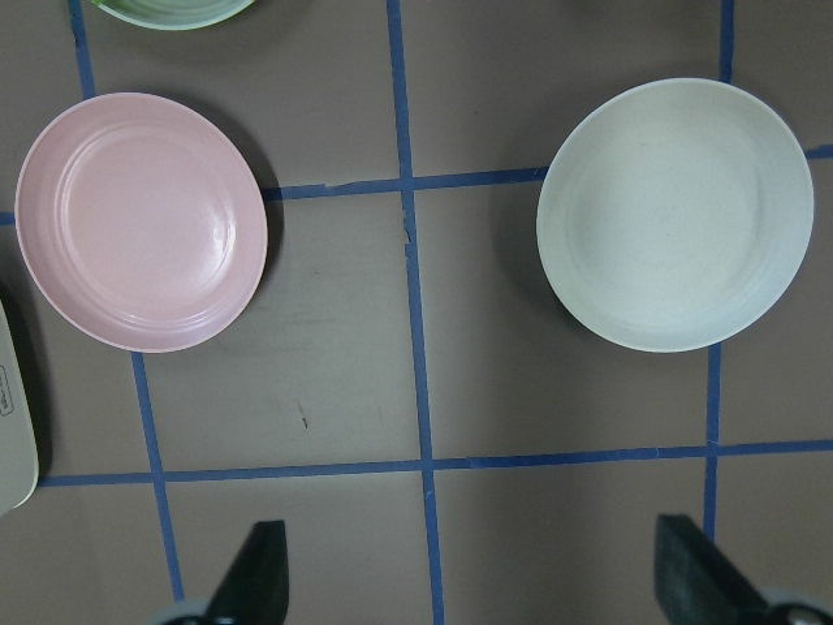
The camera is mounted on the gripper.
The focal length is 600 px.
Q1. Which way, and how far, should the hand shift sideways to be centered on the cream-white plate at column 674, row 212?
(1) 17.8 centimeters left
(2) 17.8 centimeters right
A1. 2

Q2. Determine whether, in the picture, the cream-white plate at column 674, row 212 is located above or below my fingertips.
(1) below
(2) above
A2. 2

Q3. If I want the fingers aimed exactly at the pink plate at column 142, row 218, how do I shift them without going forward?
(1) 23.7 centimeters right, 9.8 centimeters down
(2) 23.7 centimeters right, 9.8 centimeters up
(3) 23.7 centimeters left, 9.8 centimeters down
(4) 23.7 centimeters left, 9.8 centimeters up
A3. 4

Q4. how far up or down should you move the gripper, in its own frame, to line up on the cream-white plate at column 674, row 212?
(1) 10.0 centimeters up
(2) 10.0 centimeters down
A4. 1

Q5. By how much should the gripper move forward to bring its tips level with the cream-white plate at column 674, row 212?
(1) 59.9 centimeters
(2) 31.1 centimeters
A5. 2

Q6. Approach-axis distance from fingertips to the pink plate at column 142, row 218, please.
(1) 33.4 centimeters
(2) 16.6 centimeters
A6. 1

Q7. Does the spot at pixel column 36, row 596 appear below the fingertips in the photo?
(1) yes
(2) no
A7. 1

